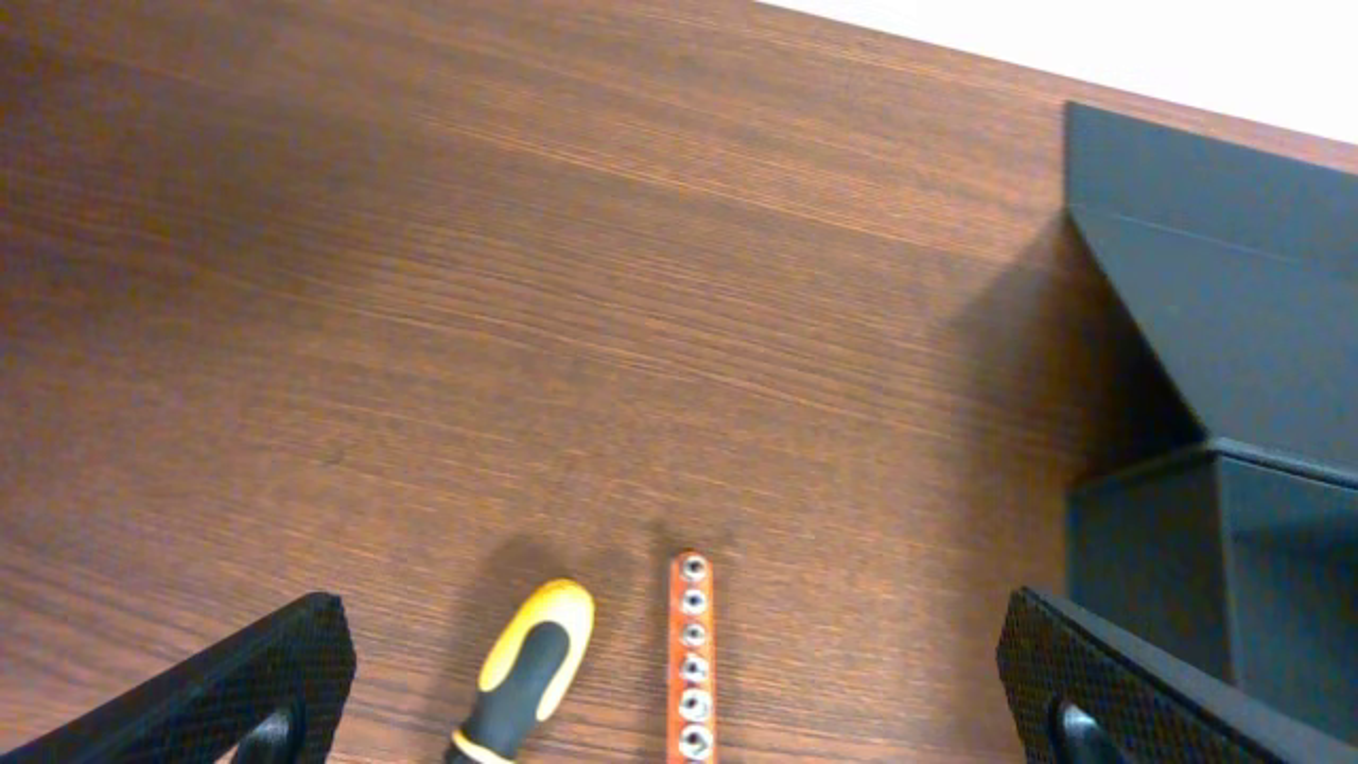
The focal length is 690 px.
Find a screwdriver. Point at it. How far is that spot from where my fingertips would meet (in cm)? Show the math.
Where the fingertips would meet: pixel (675, 627), depth ≈ 9.5 cm
Screwdriver: pixel (535, 656), depth ≈ 24.6 cm
Ahead = object depth − fingertip depth = 24.6 − 9.5 = 15.1 cm
Right of the fingertips ≈ -5.1 cm
Down from the fingertips ≈ 6.4 cm
Distance = √(ahead² + right² + down²) = √(15.1² + (-5.1)² + 6.4²) = 17.2 cm
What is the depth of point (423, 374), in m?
0.308
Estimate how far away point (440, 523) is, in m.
0.286
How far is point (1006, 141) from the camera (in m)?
0.401
